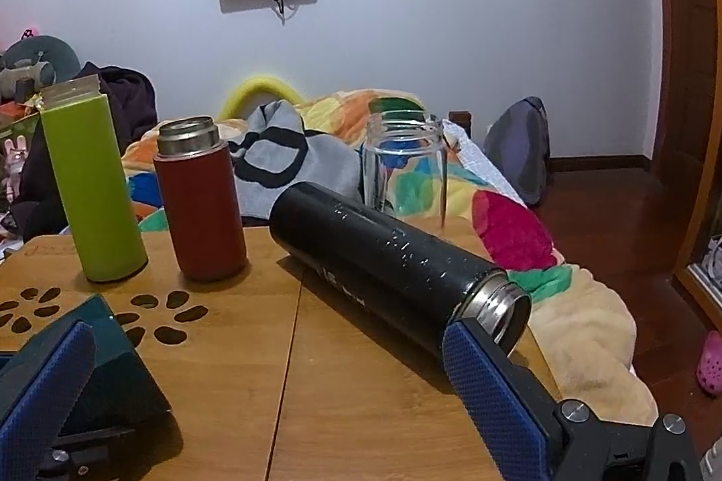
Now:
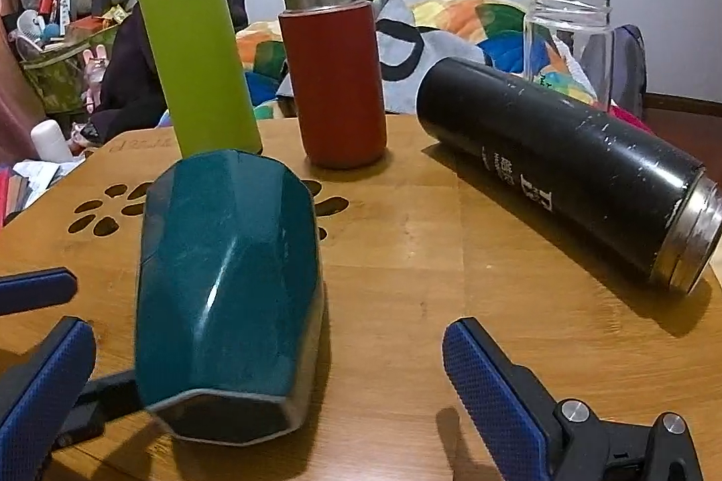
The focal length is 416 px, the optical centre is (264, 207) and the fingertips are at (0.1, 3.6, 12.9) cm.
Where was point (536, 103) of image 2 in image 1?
[354, 227]
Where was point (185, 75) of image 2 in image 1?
[81, 201]
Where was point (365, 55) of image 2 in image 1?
[223, 191]
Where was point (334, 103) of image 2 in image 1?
[199, 230]
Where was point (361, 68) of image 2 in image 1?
[220, 202]
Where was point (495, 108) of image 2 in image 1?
[325, 231]
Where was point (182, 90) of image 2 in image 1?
[79, 213]
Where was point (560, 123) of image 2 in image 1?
[371, 244]
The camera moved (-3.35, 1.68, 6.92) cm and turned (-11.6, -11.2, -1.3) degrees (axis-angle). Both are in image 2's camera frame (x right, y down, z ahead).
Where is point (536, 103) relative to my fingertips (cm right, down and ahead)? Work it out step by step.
Match in image 1: (354, 227)
Lens distortion: too large to triangulate
Estimated depth: about 18.2 cm
Right of the camera: about 14.5 cm
Down from the camera: about -5.5 cm
Offset = (right, down, depth) - fingertips = (14.5, -5.5, 18.2) - (0.1, 3.6, 12.9) = (14.4, -9.1, 5.3) cm
Between the fingers? no
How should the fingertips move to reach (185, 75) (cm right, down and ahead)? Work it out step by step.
Match in image 1: (81, 201)
Lens distortion: too large to triangulate
Estimated depth: about 28.2 cm
Right of the camera: about -5.7 cm
Down from the camera: about -9.4 cm
Offset = (right, down, depth) - fingertips = (-5.7, -9.4, 28.2) - (0.1, 3.6, 12.9) = (-5.8, -13.0, 15.3) cm
Between the fingers? no
